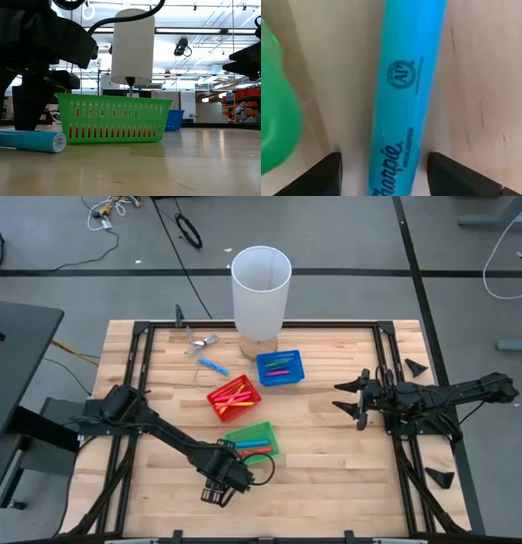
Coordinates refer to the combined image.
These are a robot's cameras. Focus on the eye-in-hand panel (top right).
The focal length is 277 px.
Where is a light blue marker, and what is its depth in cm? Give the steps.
Pixel: (401, 125)
Edges: (373, 118), (424, 123)
Size in the image = √((424 - 373)² + (123 - 118)²) = 51 px
Physical size ≈ 1.7 cm
Depth = focal length × physical size / size in the image = 277 × 1.7 / 51 = 9.2 cm
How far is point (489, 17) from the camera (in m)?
0.093
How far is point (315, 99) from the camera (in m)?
0.100
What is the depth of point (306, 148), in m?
0.107
